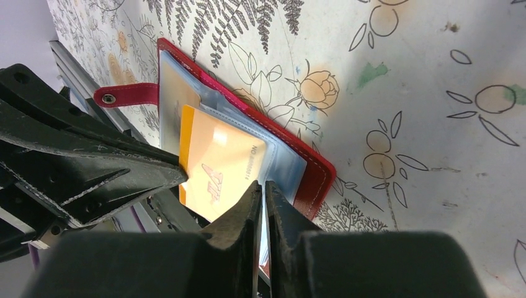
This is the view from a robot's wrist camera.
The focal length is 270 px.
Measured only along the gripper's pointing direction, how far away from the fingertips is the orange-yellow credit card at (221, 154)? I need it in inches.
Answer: 0.7
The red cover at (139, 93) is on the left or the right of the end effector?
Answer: left
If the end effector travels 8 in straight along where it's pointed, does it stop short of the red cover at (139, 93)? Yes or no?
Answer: no
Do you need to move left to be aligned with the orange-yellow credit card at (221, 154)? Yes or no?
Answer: yes
